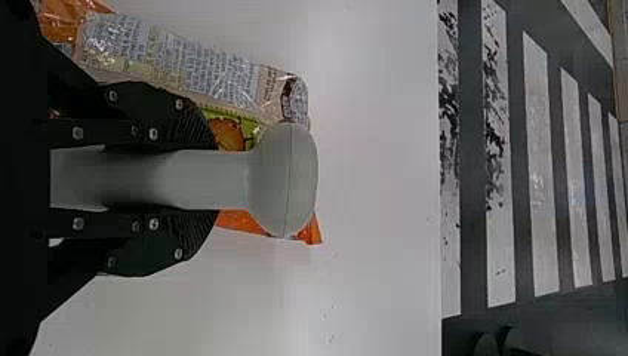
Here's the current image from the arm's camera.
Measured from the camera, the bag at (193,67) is 23.2 cm away.
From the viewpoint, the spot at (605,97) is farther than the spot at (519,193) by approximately 194.3 cm.
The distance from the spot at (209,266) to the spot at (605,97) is 590.5 cm.
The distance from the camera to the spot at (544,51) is 308.8 cm.
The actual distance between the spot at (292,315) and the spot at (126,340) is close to 14.9 cm.
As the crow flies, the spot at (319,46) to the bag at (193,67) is 19.3 cm.
